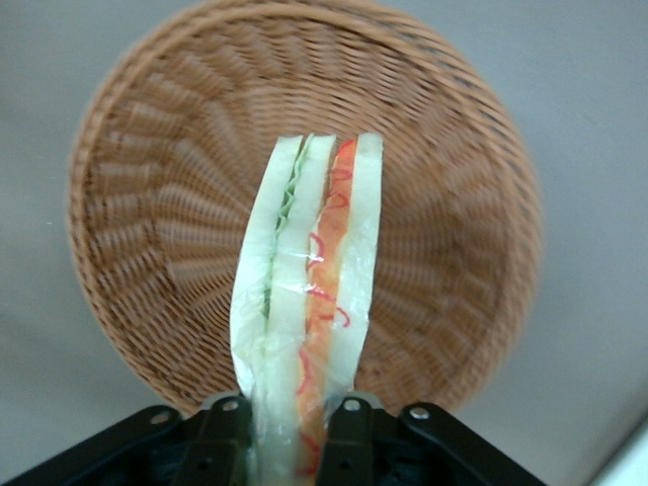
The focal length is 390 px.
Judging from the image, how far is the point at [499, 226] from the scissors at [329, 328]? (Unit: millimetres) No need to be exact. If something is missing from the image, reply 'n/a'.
n/a

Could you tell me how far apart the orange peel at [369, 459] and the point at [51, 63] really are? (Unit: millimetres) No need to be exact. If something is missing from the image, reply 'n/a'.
n/a

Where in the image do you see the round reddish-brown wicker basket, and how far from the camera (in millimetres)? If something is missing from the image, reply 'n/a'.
[142, 203], 282 mm

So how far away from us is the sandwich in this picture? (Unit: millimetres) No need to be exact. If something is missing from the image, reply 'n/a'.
125 mm

